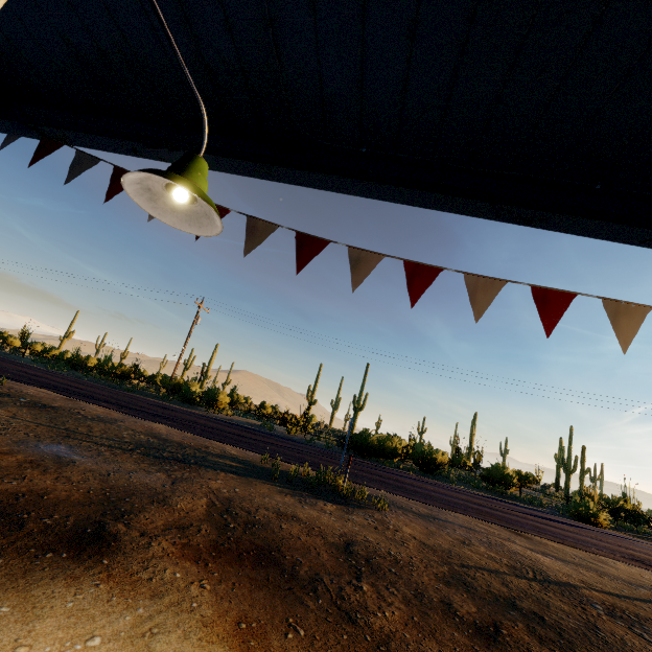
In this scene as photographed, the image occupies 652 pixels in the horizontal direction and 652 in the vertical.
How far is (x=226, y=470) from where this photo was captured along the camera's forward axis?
7.40 meters

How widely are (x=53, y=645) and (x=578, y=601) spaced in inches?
272

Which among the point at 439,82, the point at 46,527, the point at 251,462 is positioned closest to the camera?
the point at 439,82

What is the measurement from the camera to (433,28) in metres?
2.09

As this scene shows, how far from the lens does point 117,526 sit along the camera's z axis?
3.73 m

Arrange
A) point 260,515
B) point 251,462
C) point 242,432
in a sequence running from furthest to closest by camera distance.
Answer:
point 242,432 → point 251,462 → point 260,515

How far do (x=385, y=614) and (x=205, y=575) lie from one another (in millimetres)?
1890

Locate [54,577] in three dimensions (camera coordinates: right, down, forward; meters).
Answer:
(-2.20, 2.04, 2.71)

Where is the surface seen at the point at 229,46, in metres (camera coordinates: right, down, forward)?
(-0.74, -2.13, 2.55)

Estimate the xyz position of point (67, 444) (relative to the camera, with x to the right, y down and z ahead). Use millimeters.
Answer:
(-4839, 2219, 6238)

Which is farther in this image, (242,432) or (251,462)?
(242,432)

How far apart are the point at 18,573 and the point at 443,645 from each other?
384 centimetres

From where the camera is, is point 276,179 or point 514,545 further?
point 514,545

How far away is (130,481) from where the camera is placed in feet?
17.1

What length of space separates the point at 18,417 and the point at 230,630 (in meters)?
7.57

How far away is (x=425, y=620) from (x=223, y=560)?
2.31m

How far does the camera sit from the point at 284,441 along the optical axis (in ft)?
54.1

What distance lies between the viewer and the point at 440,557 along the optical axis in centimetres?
564

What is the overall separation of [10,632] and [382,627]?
9.79 feet

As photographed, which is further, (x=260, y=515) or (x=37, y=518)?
(x=260, y=515)

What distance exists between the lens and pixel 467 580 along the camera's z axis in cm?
493

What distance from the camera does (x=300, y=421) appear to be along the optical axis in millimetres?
32423

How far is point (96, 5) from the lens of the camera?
8.28 feet
